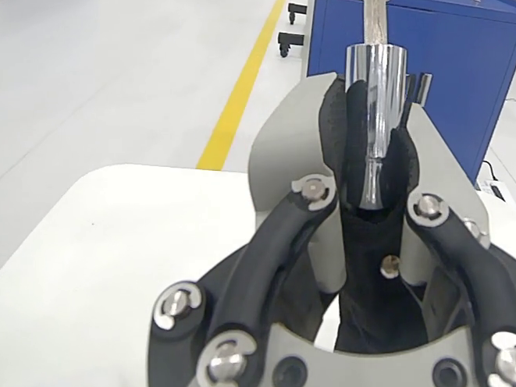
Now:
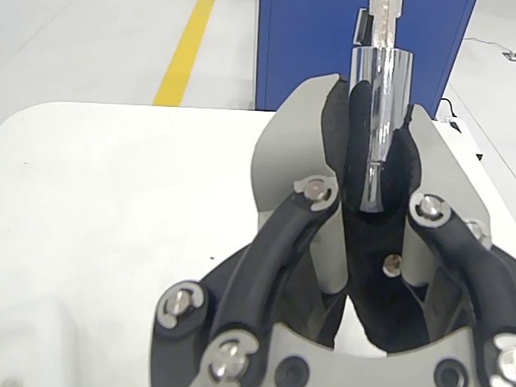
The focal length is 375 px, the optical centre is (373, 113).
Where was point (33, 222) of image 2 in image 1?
[96, 284]
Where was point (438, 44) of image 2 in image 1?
[479, 106]
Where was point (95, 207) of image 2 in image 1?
[154, 271]
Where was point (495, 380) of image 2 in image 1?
on the gripper
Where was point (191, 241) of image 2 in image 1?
hidden
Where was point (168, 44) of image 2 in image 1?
[217, 101]
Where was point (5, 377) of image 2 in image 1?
out of view
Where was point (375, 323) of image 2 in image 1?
on the gripper
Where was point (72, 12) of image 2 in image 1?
[133, 70]
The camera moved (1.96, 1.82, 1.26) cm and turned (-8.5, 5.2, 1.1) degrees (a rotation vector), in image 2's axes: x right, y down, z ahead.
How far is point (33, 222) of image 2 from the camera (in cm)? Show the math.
In image 1: (96, 284)
Lens distortion: too large to triangulate
Depth by eye ≈ 32.8 cm
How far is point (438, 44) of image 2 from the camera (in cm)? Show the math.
In image 1: (479, 106)
Lens distortion: small
Without the rotation = (479, 106) rotated by (8.5, -5.2, -1.1) degrees = (444, 49)
Shift in x = 444 − 438 = 6 px, too small to triangulate
Depth by eye ≈ 117.8 cm
